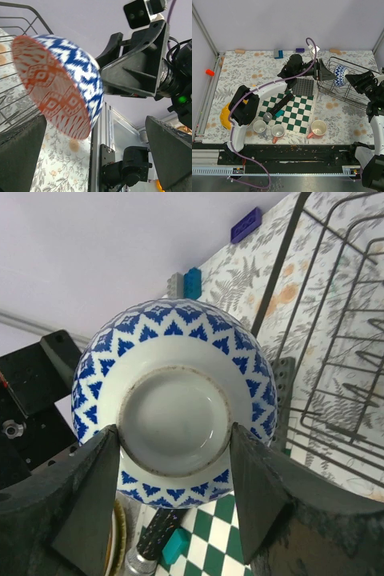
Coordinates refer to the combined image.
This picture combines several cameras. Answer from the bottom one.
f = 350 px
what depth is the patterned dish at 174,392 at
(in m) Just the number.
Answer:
0.146
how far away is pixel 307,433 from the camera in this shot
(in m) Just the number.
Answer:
0.395
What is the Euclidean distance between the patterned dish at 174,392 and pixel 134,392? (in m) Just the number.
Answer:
0.017
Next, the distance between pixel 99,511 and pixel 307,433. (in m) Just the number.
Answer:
0.336
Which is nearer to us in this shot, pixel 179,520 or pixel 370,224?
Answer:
pixel 370,224
